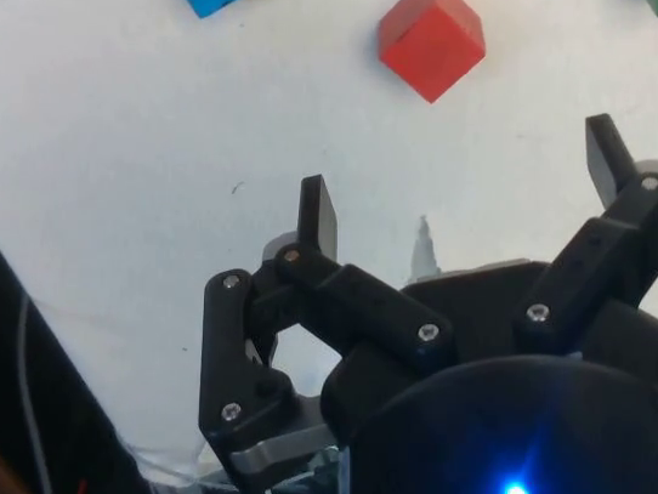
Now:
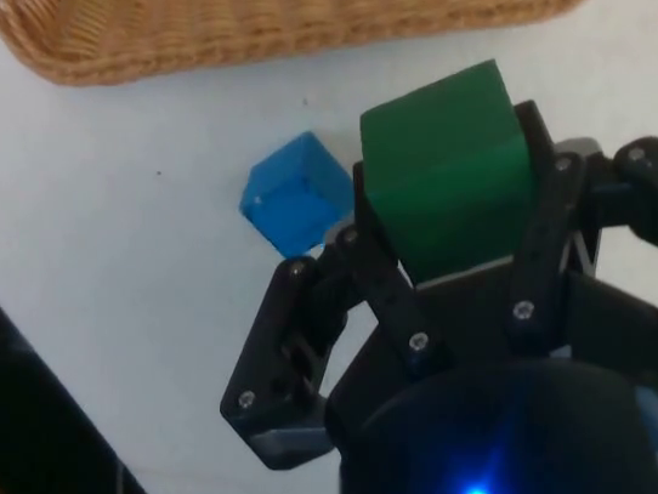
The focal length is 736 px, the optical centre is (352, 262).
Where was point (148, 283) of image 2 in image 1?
[49, 54]
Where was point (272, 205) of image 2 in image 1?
out of view
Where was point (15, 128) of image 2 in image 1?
out of view
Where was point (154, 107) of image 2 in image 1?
out of view
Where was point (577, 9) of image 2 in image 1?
out of view
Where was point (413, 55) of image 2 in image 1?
out of view
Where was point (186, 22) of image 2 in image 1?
out of view
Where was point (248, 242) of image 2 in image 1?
[159, 12]
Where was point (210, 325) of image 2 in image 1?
[114, 113]
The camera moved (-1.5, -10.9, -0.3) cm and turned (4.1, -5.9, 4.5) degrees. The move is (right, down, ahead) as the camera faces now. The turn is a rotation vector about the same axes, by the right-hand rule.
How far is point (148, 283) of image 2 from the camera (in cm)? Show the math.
In image 1: (49, 54)
Lens distortion: small
Without the rotation = (49, 54) rotated by (-4.1, 5.9, -4.5) degrees = (126, 136)
Parallax in y = 136 - 283 = -147 px
Pixels from centre = 136 - 262 = -126 px
Depth = (focal length * move down - pixels from centre * move ahead) / parallax = (736 * (-10.9) - (-126) * (-0.3)) / (-147) = (-8022.4 - 37.8) / (-147) = -8060.2 / (-147) = 54.8 cm
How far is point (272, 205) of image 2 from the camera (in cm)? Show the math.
In image 1: out of view, so can't triangulate
Estimated depth ~ 44.4 cm
